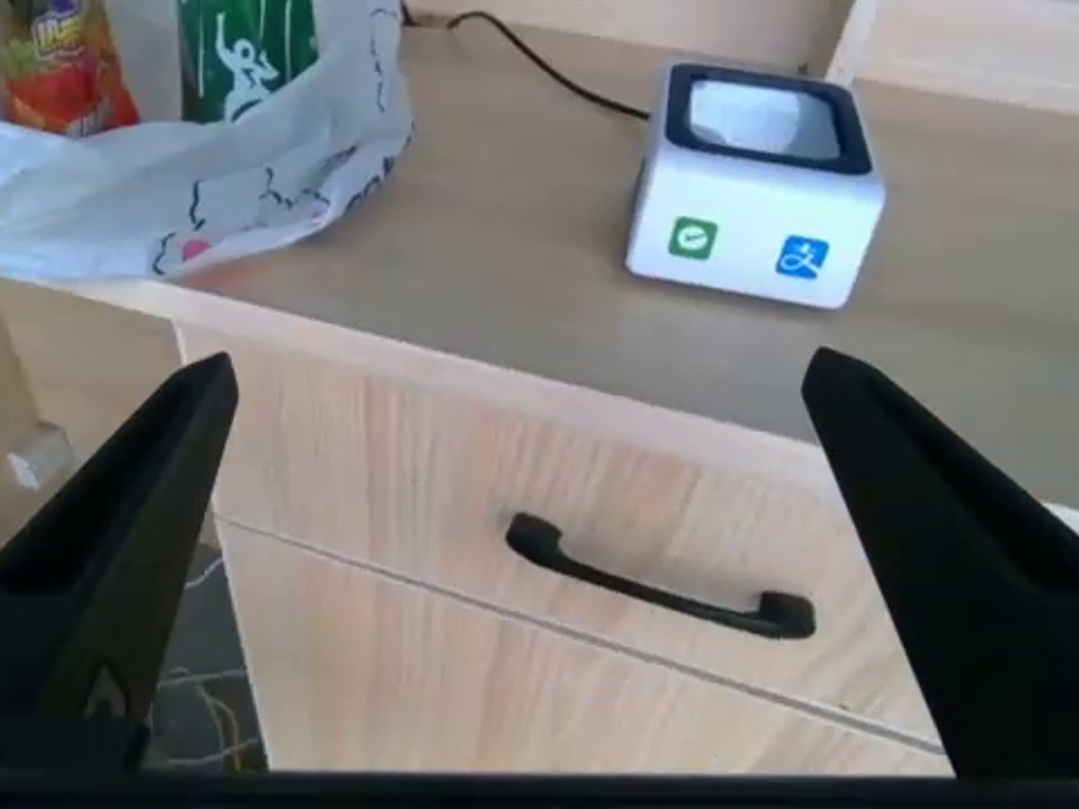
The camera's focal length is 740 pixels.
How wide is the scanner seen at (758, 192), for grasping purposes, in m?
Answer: 0.096 m.
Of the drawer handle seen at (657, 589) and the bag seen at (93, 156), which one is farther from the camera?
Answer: The drawer handle.
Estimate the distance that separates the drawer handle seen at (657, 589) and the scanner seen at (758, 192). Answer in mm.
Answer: 169 mm.
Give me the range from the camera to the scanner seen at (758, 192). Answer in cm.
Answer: 29.9 cm.
